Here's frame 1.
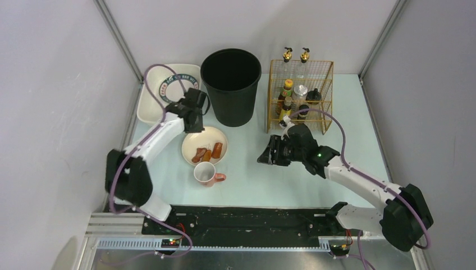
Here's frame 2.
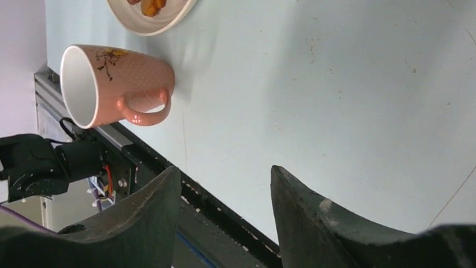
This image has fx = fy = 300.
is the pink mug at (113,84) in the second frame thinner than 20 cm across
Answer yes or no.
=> Yes
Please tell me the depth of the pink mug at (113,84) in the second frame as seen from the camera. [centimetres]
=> 28 cm
